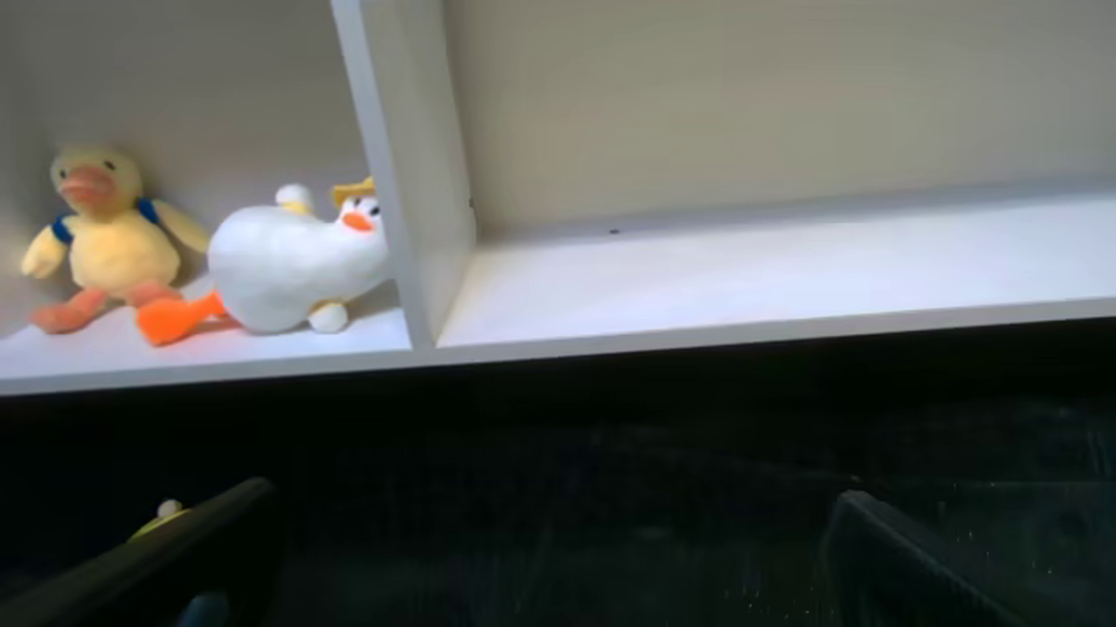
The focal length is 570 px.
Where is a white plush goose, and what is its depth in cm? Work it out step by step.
Pixel: (288, 267)
Edge pixels: (257, 208), (266, 331)
Span in the image = √((266 - 257)² + (331 - 208)²) = 123 px
True span ≈ 7.4 cm
Depth = focal length × true span / span in the image = 570 × 7.4 / 123 = 34.3 cm
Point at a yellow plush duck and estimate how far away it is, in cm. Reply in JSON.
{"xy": [93, 216], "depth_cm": 39.7}
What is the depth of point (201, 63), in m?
0.413
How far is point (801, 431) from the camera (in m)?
0.352
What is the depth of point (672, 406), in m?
0.384
